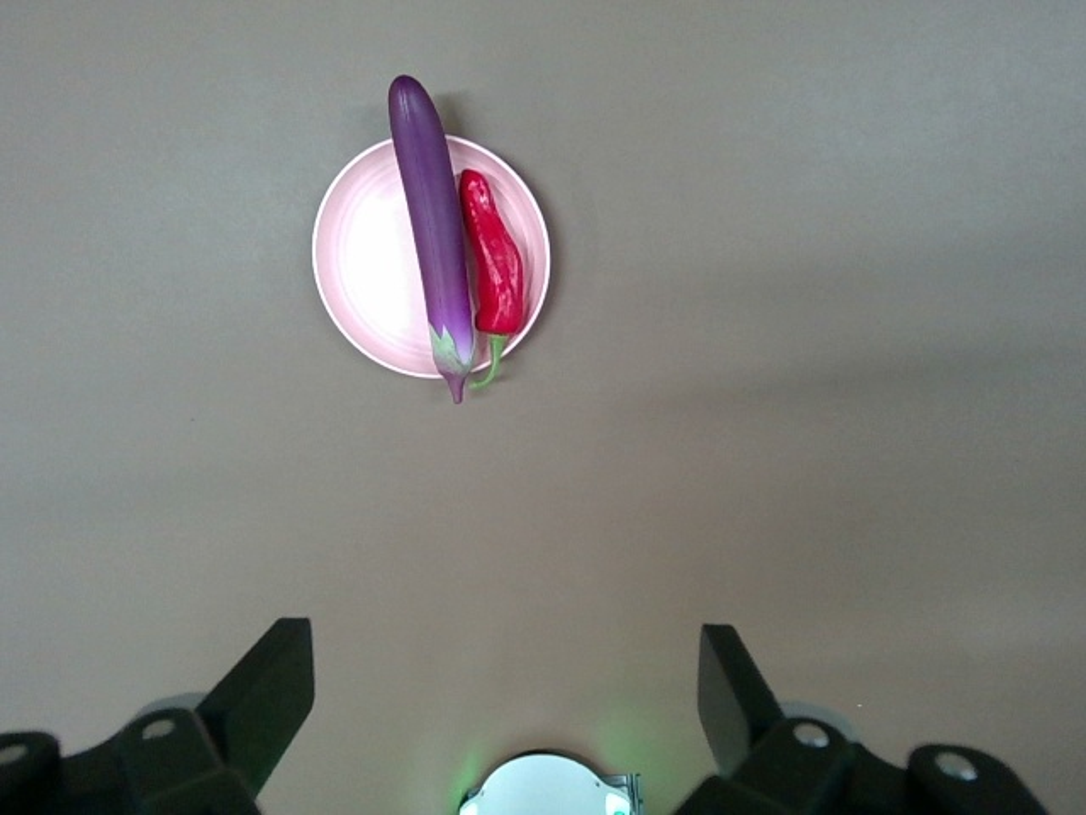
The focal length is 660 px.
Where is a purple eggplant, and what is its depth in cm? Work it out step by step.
Pixel: (419, 143)
Edge pixels: (408, 77), (465, 379)
Apparent size = √((465 - 408)² + (379 - 77)²) = 307 px
Physical size ≈ 22.9 cm
Depth = focal length · physical size / apparent size = 660 · 22.9 / 307 = 49.2 cm
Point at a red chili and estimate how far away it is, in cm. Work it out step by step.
Pixel: (499, 284)
Edge pixels: (489, 186), (498, 360)
Apparent size = √((498 - 489)² + (360 - 186)²) = 174 px
Physical size ≈ 14.1 cm
Depth = focal length · physical size / apparent size = 660 · 14.1 / 174 = 53.5 cm
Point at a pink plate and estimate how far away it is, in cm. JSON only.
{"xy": [363, 247], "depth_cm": 56.0}
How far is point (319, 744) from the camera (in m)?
0.712
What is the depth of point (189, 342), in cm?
59.3
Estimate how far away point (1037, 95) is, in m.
0.521
